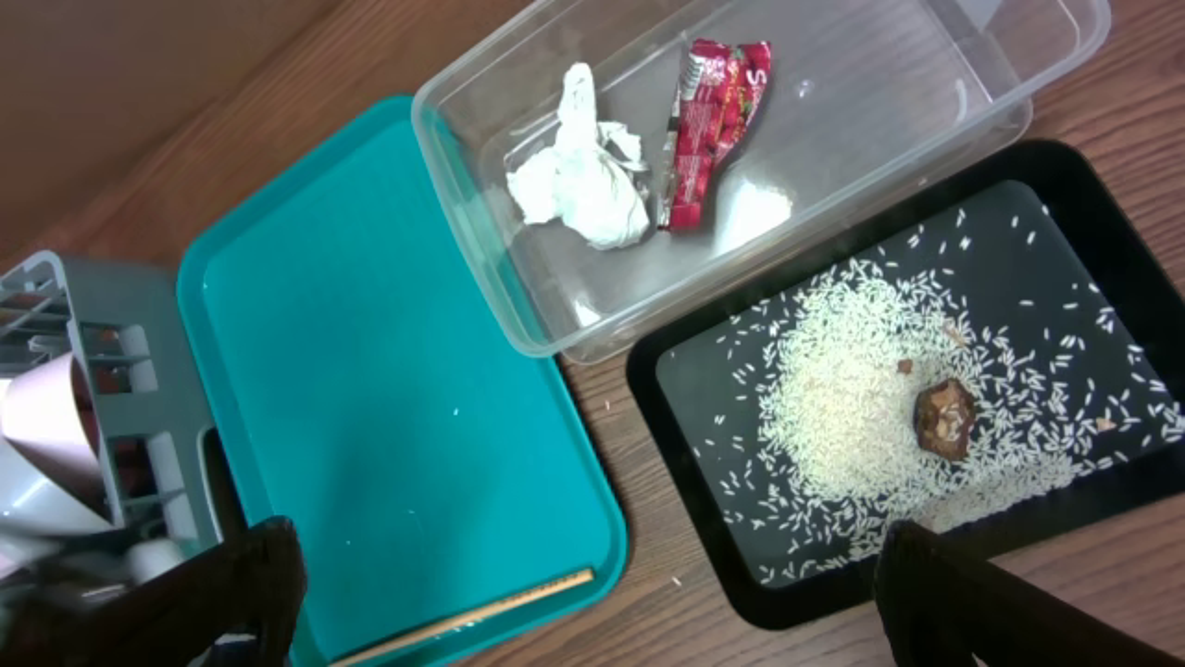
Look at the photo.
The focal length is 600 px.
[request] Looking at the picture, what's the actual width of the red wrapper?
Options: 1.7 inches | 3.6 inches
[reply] 1.7 inches
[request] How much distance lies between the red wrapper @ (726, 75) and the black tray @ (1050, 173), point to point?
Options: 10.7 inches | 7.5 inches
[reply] 7.5 inches
